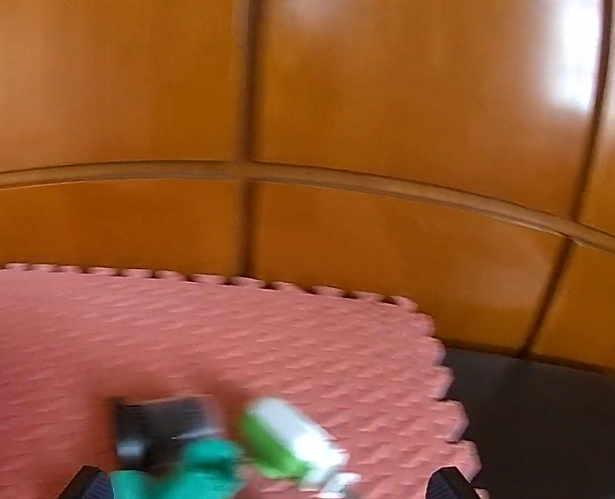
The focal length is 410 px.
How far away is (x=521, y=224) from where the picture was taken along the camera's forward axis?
17.18 inches

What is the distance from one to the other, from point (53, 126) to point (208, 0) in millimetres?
223

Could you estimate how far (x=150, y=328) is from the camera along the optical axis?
365 millimetres

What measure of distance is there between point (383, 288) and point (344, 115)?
20.2 centimetres

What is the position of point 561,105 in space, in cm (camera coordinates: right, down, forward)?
(28.0, -17.9, 38.0)

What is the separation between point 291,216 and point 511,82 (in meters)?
0.29

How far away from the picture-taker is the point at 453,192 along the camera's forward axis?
0.43 metres

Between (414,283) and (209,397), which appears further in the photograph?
(414,283)

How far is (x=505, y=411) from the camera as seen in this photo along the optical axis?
338 mm

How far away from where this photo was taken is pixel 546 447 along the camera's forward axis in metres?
0.30

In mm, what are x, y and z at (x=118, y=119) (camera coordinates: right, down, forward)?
(-197, -152, 402)

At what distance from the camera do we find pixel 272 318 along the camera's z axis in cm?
40.3

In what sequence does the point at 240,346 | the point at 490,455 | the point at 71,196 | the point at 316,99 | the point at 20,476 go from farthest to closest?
the point at 71,196
the point at 316,99
the point at 240,346
the point at 490,455
the point at 20,476

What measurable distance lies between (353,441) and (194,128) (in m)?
0.33

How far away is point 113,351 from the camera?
0.33m

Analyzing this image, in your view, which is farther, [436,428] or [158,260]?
[158,260]

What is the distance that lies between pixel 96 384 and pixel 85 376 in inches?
0.64

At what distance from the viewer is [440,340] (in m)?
0.50

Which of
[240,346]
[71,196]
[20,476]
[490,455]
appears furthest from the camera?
[71,196]

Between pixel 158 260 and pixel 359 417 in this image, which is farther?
pixel 158 260

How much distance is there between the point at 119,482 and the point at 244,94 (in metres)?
0.36

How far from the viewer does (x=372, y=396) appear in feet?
1.04

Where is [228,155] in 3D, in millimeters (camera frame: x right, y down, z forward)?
(-80, -100, 421)
